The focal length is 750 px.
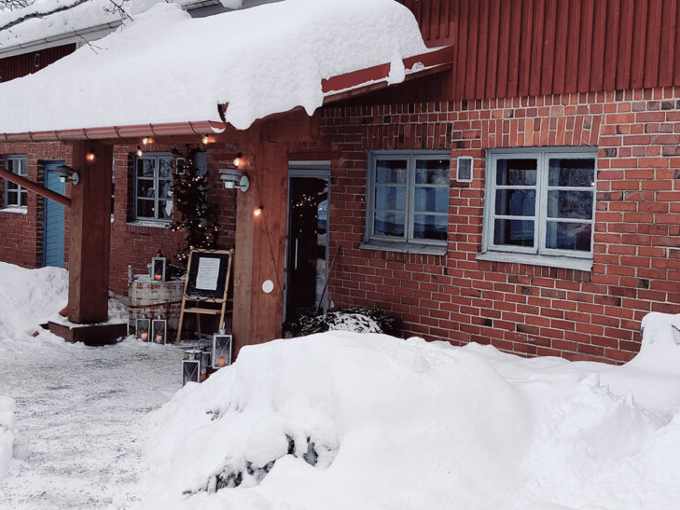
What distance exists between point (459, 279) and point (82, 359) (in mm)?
4150

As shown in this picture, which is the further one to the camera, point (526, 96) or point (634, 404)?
point (526, 96)

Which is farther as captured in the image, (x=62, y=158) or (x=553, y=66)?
(x=62, y=158)

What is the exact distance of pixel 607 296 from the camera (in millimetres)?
6432

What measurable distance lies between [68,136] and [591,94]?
15.6 feet

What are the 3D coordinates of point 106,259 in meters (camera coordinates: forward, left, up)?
(9.11, 2.87, -0.06)

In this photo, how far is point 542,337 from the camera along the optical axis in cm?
683

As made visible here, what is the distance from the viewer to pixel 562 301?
6.70 metres

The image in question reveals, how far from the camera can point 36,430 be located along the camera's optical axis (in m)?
5.66

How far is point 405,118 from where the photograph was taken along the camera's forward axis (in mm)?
7606

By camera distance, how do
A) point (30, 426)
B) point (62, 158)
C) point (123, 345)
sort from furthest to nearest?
point (62, 158) → point (123, 345) → point (30, 426)

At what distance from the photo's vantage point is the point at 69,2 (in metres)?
9.27

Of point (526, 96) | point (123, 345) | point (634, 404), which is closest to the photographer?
point (634, 404)

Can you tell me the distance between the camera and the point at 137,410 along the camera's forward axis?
6.26 meters

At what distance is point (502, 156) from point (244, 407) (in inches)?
149

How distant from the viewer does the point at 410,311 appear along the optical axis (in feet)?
25.3

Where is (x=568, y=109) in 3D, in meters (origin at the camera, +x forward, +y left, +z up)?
(6.59, -1.96, 1.25)

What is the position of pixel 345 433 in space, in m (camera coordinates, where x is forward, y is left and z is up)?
(3.93, -0.03, -0.92)

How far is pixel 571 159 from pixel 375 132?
201 centimetres

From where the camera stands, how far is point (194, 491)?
13.6ft

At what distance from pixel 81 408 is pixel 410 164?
4.01 m

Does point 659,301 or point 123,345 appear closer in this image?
point 659,301

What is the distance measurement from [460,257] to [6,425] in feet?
14.0
